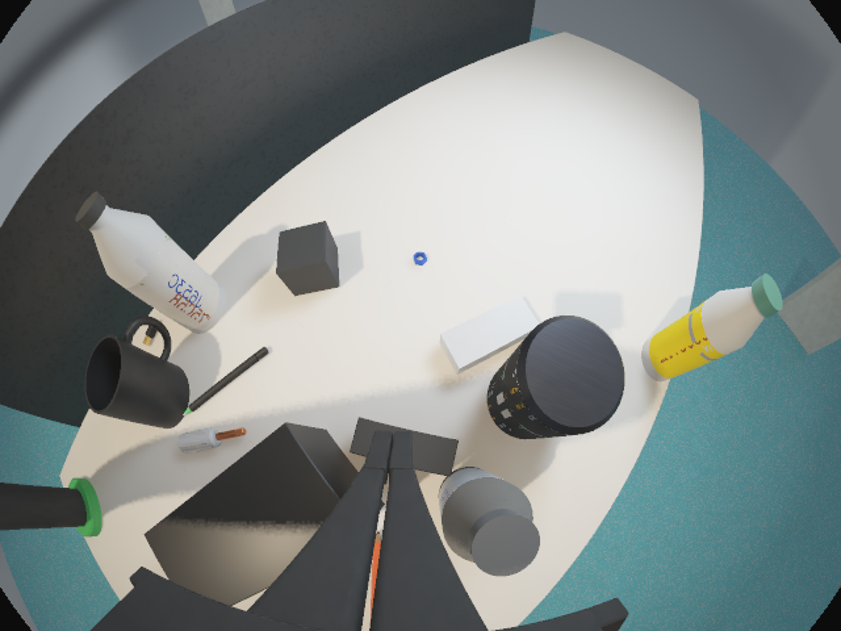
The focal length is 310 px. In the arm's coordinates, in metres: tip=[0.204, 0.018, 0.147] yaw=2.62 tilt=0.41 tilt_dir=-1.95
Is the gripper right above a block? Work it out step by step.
Block: at (425, 446)
Spot straight below the gripper: (404, 439)
Offset right in the image ≈ 0.016 m
Offset up in the image ≈ -0.005 m
Image right, in the arm's axes = (cos(yaw), sin(yaw)) = (cos(2.62), sin(2.62)) = (-0.867, 0.498)
Image up, in the arm's axes = (-sin(yaw), cos(yaw)) = (-0.498, -0.867)
Move = offset right × image right + offset up × image up = 0.016 × (-0.867, 0.498) + (-0.005) × (-0.498, -0.867) = (-0.011, 0.012) m
Goal = tip + move = (0.204, 0.018) + (-0.011, 0.012) = (0.193, 0.030) m
Distance to move = √((-0.011)² + 0.012²) = 0.016 m
Lined up (within 0.02 m)? 0.016 < 0.02, so yes
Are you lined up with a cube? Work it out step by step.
Cube: at (308, 259)
Spot straight below the gripper: (404, 439)
Offset right in the image ≈ -0.091 m
Offset up in the image ≈ 0.152 m
Image right, in the arm's axes = (cos(yaw), sin(yaw)) = (cos(2.62), sin(2.62)) = (-0.867, 0.498)
Image up, in the arm's axes = (-sin(yaw), cos(yaw)) = (-0.498, -0.867)
Move = offset right × image right + offset up × image up = -0.091 × (-0.867, 0.498) + 0.152 × (-0.498, -0.867) = (0.003, -0.177) m
Goal = tip + move = (0.204, 0.018) + (0.003, -0.177) = (0.207, -0.159) m
Distance to move = √(0.003² + (-0.177)²) = 0.177 m
Lined up (within 0.02 m)? 0.177 ≥ 0.02, so no
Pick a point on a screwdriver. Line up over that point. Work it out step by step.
Screwdriver: at (205, 439)
Spot straight below the gripper: (404, 439)
Offset right in the image ≈ -0.196 m
Offset up in the image ≈ -0.019 m
Image right, in the arm's axes = (cos(yaw), sin(yaw)) = (cos(2.62), sin(2.62)) = (-0.867, 0.498)
Image up, in the arm's axes = (-sin(yaw), cos(yaw)) = (-0.498, -0.867)
Move = offset right × image right + offset up × image up = -0.196 × (-0.867, 0.498) + (-0.019) × (-0.498, -0.867) = (0.179, -0.081) m
Goal = tip + move = (0.204, 0.018) + (0.179, -0.081) = (0.383, -0.063) m
Distance to move = √(0.179² + (-0.081)²) = 0.196 m
Lined up before the move (within 0.02 m)? 0.196 ≥ 0.02, so no
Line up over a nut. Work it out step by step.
Nut: at (419, 255)
Spot straight below the gripper: (404, 439)
Offset right in the image ≈ 0.010 m
Offset up in the image ≈ 0.185 m
Image right, in the arm's axes = (cos(yaw), sin(yaw)) = (cos(2.62), sin(2.62)) = (-0.867, 0.498)
Image up, in the arm's axes = (-sin(yaw), cos(yaw)) = (-0.498, -0.867)
Move = offset right × image right + offset up × image up = 0.010 × (-0.867, 0.498) + 0.185 × (-0.498, -0.867) = (-0.101, -0.155) m
Goal = tip + move = (0.204, 0.018) + (-0.101, -0.155) = (0.103, -0.137) m
Distance to move = √((-0.101)² + (-0.155)²) = 0.185 m
Lined up before the move (within 0.02 m)? 0.185 ≥ 0.02, so no
